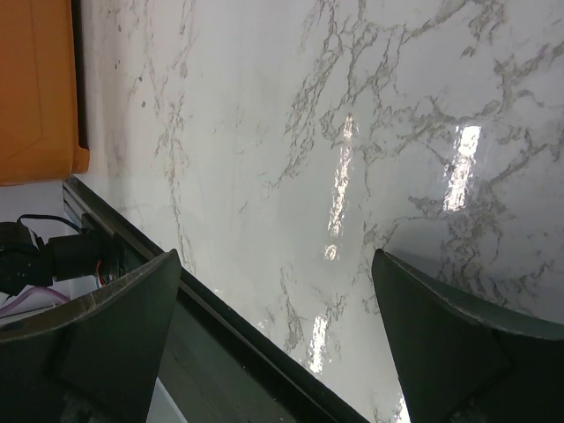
depth at point <333, 303>:
7.0 in
nearer item, point <439, 359> vs point <486, 210>:
point <439, 359>
estimated depth of point <399, 332>:
4.6 in
farther target (point <438, 189>, point <474, 340>):
point <438, 189>
point <438, 189>–point <75, 49> distance:
23.7 in
